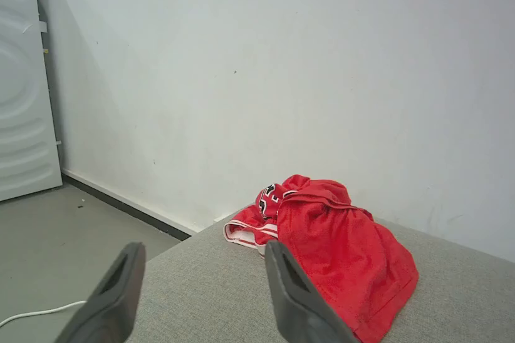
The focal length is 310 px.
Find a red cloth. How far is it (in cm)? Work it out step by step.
Location: (356, 261)
Edge pixels: (260, 192), (403, 305)
Apparent span = √((403 − 260)² + (305 − 192)²) = 182 px
Physical span ≈ 21.7 cm
Depth = focal length × physical span ÷ apparent span = 310 × 21.7 ÷ 182 = 37.0 cm
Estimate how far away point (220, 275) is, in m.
0.37
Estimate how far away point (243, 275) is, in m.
0.36
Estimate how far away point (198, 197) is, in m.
1.03
